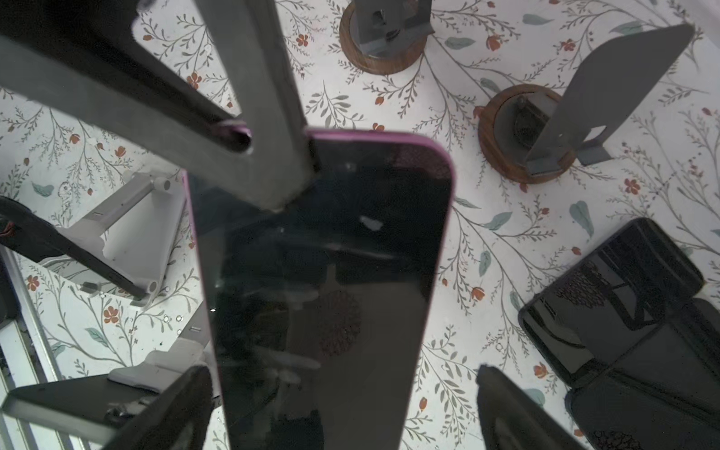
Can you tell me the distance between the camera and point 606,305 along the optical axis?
0.906 feet

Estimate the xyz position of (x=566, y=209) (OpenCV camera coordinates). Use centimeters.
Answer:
(19.2, -1.5, 29.3)

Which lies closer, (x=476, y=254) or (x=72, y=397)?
(x=72, y=397)

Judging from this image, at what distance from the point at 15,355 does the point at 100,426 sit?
10.85 inches

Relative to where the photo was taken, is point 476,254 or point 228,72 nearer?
point 228,72

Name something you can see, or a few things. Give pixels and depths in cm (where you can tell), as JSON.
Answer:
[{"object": "white folding stand", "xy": [125, 229]}, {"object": "phone", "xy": [322, 299], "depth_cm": 9.3}]

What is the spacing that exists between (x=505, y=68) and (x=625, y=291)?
0.223 meters

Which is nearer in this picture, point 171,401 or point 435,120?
point 171,401

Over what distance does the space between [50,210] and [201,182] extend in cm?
36.7

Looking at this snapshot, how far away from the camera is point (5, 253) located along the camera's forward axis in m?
0.296

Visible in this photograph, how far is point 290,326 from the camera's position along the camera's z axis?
0.097m

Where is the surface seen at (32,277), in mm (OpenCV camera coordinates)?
(-335, 51, 294)

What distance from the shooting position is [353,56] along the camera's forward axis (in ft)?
1.015

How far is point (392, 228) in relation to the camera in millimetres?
83

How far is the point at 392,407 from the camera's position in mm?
116

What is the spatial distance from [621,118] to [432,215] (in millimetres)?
246

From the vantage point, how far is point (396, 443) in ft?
0.418

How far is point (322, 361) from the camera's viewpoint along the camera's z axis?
104 mm
